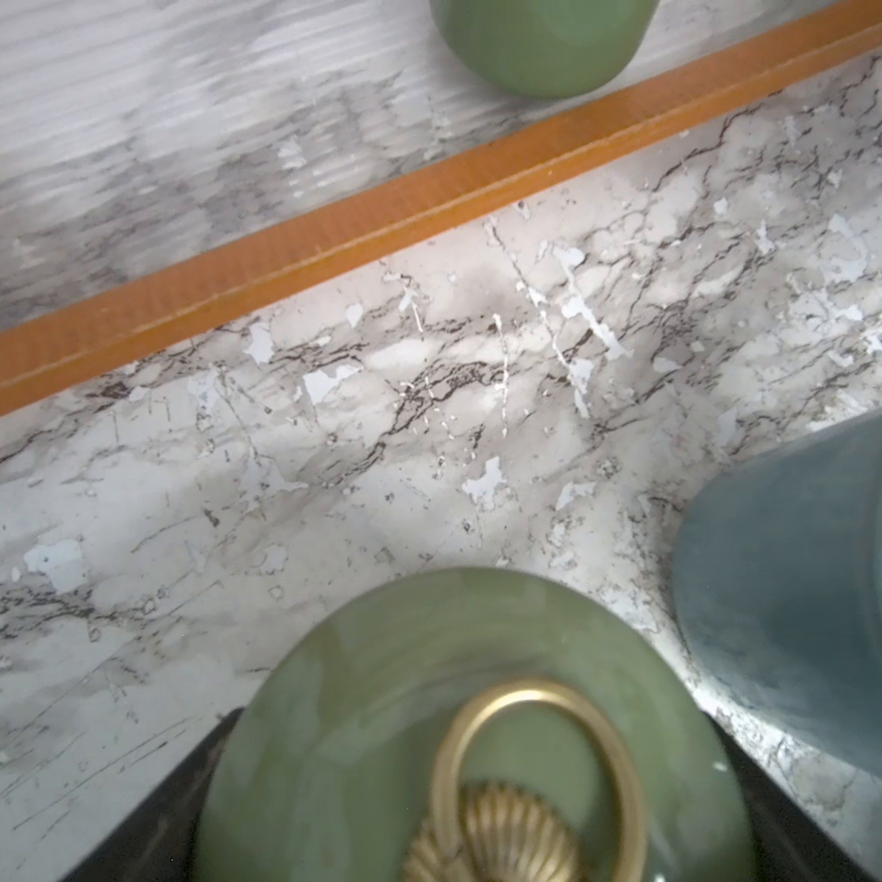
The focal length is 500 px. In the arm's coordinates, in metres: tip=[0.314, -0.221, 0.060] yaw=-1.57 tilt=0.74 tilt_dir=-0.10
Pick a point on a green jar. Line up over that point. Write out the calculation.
Green jar: pixel (547, 47)
Spot straight below the gripper: (459, 729)
Gap right in the image ≈ 0.027 m
Gap up in the image ≈ 0.167 m
Image right, in the arm's axes = (cos(yaw), sin(yaw)) = (cos(-1.57), sin(-1.57)) = (0.001, -1.000)
Image up, in the arm's axes = (-sin(yaw), cos(yaw)) = (1.000, 0.001)
Move = gap right × image right + gap up × image up = 0.027 × (0.001, -1.000) + 0.167 × (1.000, 0.001) = (0.167, -0.027) m
New position = tip + move = (0.314, -0.221) + (0.167, -0.027) = (0.481, -0.248) m
Distance to move = √(0.167² + (-0.027)²) = 0.169 m
Lined up already (within 0.02 m)? 0.169 ≥ 0.02, so no
